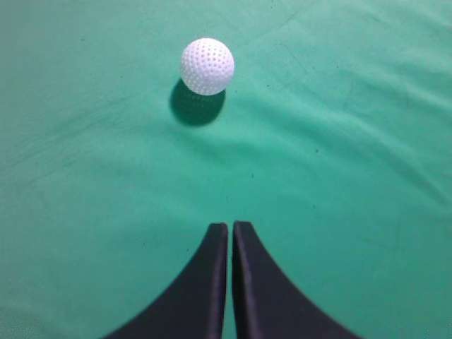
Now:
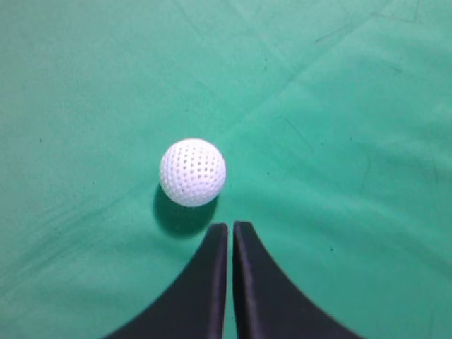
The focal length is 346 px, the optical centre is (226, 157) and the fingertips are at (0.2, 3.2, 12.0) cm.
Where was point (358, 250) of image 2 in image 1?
[339, 153]
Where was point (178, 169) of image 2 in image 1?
[197, 57]
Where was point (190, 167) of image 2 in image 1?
[207, 55]
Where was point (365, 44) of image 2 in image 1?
out of view
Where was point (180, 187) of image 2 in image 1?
[199, 72]
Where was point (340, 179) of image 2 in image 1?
[327, 96]
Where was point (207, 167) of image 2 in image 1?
[220, 58]
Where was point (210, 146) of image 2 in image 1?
[224, 46]
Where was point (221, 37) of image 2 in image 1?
out of view
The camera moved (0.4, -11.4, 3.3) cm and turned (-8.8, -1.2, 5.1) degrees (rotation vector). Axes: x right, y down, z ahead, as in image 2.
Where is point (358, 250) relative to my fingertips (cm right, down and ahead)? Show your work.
In image 1: (339, 153)
Lens distortion: small
With the camera's turn undone = (339, 153) rotated by (8.8, 1.2, -5.1) degrees = (346, 88)
Disparity in y = 88 - 250 = -162 px
Pixels from centre = 88 - 157 = -69 px
Depth = (focal length · move down - pixels from centre · move ahead) / disparity = (346 · (-11.4) - (-69) · 3.3) / (-162) = (-3944.4 - (-227.7)) / (-162) = -3716.7 / (-162) = 22.9 cm
Right of the camera = (x - centre x) · depth / focal length = (358 - 226) · 22.9 / 346 = 8.7 cm
Down from the camera = (y - centre y) · depth / focal length = (250 - 157) · 22.9 / 346 = 6.2 cm
Offset = (right, down, depth) - fingertips = (8.7, 6.2, 22.9) - (0.2, 3.2, 12.0) = (8.5, 3.0, 10.9) cm
If I closed now, would that point be between the fingertips? no
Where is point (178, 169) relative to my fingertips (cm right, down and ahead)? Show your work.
In image 1: (197, 57)
Lens distortion: small
With the camera's turn undone = (197, 57) rotated by (8.8, 1.2, -5.1) degrees = (191, -1)
Disparity in y = -1 - 169 = -170 px
Pixels from centre = -1 - 157 = -158 px
Depth = (focal length · move down - pixels from centre · move ahead) / disparity = (346 · (-11.4) - (-158) · 3.3) / (-170) = (-3944.4 - (-521.4)) / (-170) = -3423 / (-170) = 20.1 cm
Right of the camera = (x - centre x) · depth / focal length = (178 - 226) · 20.1 / 346 = -2.8 cm
Down from the camera = (y - centre y) · depth / focal length = (169 - 157) · 20.1 / 346 = 0.7 cm
Offset = (right, down, depth) - fingertips = (-2.8, 0.7, 20.1) - (0.2, 3.2, 12.0) = (-3.0, -2.5, 8.1) cm
If I closed now, would that point be between the fingertips? no
